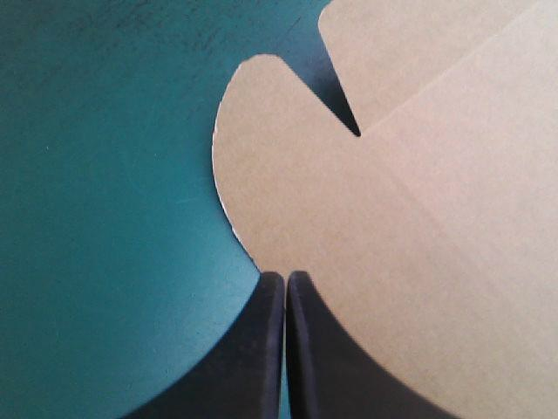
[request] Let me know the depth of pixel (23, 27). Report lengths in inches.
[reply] I'd say 13.9 in.
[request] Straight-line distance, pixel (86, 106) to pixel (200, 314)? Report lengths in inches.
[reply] Estimated: 7.0 in.
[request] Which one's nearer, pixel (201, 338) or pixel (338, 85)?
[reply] Pixel (201, 338) is the nearer one.
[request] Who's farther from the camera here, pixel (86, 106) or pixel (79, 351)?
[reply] pixel (86, 106)
